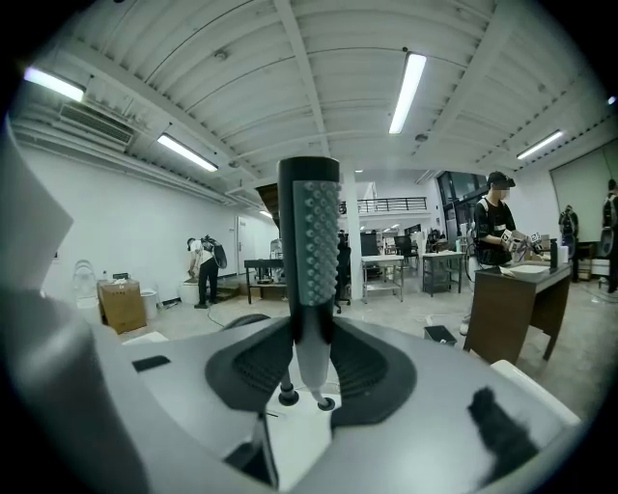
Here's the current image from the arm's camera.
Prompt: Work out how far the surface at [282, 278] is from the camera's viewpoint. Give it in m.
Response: 3.23 metres or so.

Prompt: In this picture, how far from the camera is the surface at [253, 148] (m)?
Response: 2.37 metres.

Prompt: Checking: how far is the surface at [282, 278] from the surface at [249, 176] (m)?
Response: Close to 2.46 metres.

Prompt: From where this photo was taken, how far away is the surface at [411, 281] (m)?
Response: I'd say 2.73 metres.

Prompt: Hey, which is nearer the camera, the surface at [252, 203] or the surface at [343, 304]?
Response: The surface at [343, 304] is closer to the camera.

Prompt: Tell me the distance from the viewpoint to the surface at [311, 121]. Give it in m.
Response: The depth is 1.87 metres.

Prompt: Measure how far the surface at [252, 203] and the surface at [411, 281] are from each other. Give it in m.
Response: I get 4.94 metres.

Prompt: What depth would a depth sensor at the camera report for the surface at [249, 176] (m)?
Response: The camera is 3.00 metres from the surface at [249, 176].

